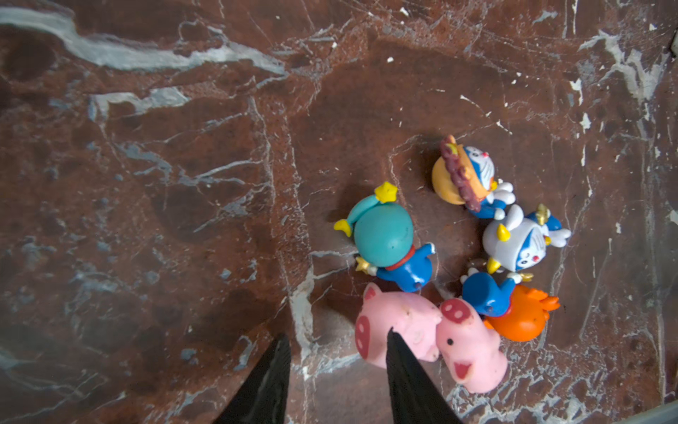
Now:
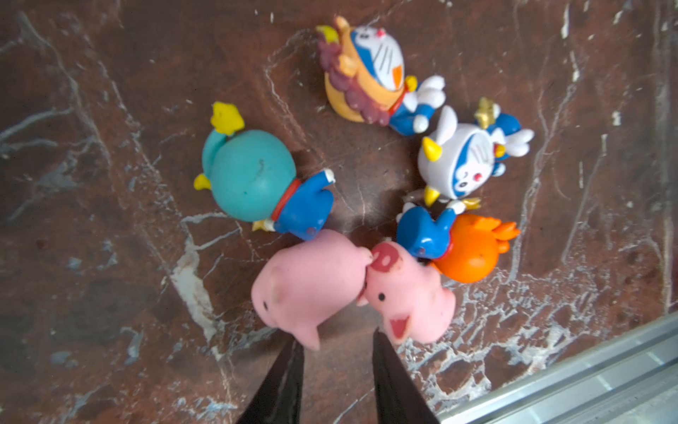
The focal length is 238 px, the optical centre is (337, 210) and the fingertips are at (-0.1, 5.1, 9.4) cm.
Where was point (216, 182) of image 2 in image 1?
[368, 233]
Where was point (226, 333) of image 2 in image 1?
[317, 356]
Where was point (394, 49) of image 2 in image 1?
[492, 166]
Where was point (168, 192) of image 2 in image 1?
[306, 230]
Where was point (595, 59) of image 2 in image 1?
[603, 183]
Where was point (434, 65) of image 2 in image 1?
[497, 170]
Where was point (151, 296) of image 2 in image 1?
[271, 311]
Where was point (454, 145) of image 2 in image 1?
[520, 232]
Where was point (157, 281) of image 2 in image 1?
[279, 299]
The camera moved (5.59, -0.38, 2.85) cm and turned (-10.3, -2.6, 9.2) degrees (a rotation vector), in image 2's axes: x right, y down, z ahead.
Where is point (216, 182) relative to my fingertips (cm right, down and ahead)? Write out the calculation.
Match in image 1: (368, 233)
Lens distortion: small
Without the rotation = (368, 233) rotated by (10.3, 2.6, -9.2) degrees = (379, 184)
Disparity in x = 379 - 216 = 163 px
Pixels from centre = 379 - 337 = 42 px
Depth = (focal length * move right - pixels from centre * move ahead) / disparity = (238 * 5.59 - 42 * 2.85) / 163 = (1330.42 - 119.7) / 163 = 1210.72 / 163 = 7.4 cm
Right of the camera = (x - centre x) * depth / focal length = (216 - 337) * 7.4 / 238 = -3.8 cm
Down from the camera = (y - centre y) * depth / focal length = (182 - 210) * 7.4 / 238 = -0.9 cm
From the fingertips = (right, down, depth) - fingertips = (-3.8, -0.9, 7.4) - (-0.1, 5.1, 9.4) = (-3.7, -6.0, -2.0) cm
Between the fingers? no
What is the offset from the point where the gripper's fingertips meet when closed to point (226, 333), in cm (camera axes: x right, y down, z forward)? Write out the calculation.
Match in image 1: (317, 356)
Lens distortion: small
Without the rotation = (317, 356) rotated by (10.3, 2.6, -9.2) degrees = (347, 303)
Disparity in x = 347 - 226 = 121 px
Pixels from centre = 347 - 337 = 10 px
Depth = (focal length * move right - pixels from centre * move ahead) / disparity = (238 * 5.59 - 10 * 2.85) / 121 = (1330.42 - 28.5) / 121 = 1301.92 / 121 = 10.8 cm
Right of the camera ≈ -5.0 cm
Down from the camera ≈ 5.2 cm
From the fingertips = (right, down, depth) - fingertips = (-5.0, 5.2, 10.8) - (-0.1, 5.1, 9.4) = (-4.9, 0.1, 1.4) cm
Between the fingers? maybe
